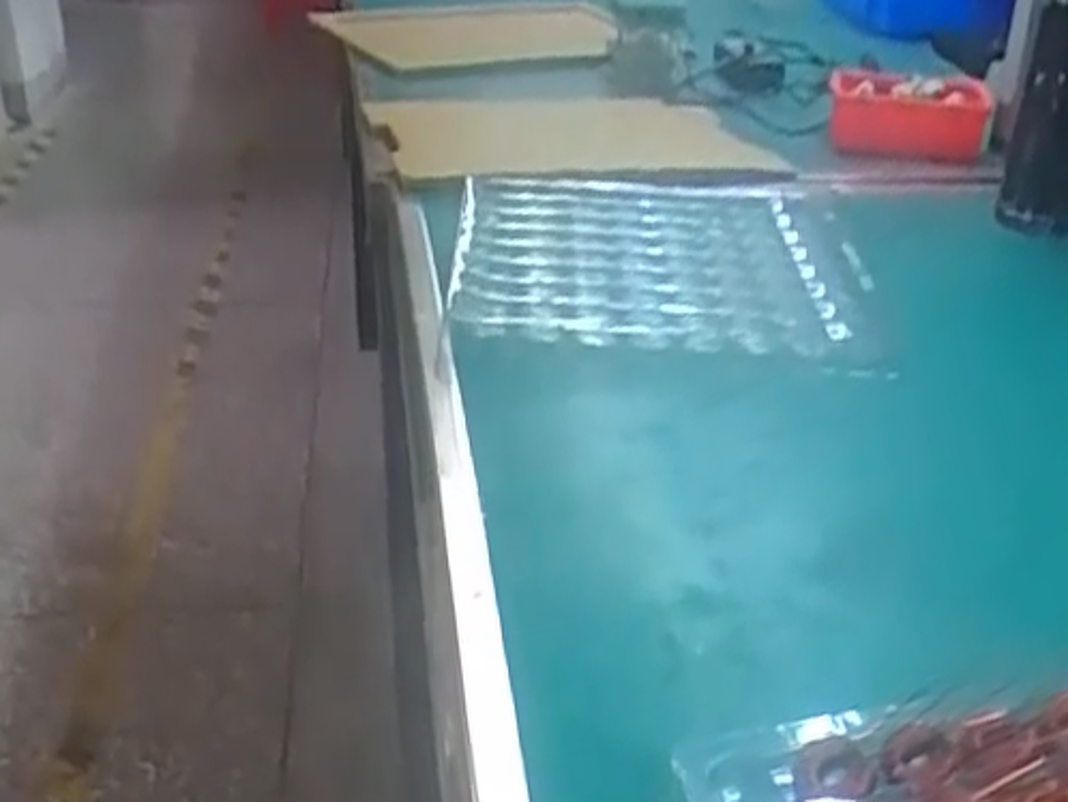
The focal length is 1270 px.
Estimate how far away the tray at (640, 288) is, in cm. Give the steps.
Edge pixels: (454, 244), (875, 285)
Real size ≈ 31.4 cm
Size in pixels = √((875 − 454)² + (285 − 244)²) = 423 px
Distance from the camera = focal length × real size / size in pixels = 1270 × 31.4 / 423 = 94.3 cm
